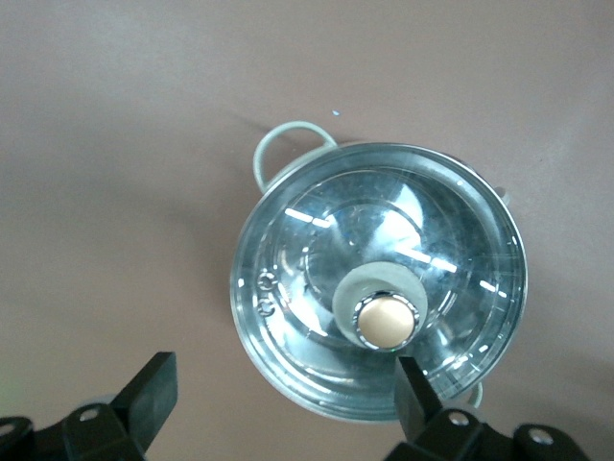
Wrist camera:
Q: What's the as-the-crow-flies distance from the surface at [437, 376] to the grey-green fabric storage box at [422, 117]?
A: Grey-green fabric storage box not visible
Q: What's the z-distance of the knob from the camera?
A: ~24.5 cm
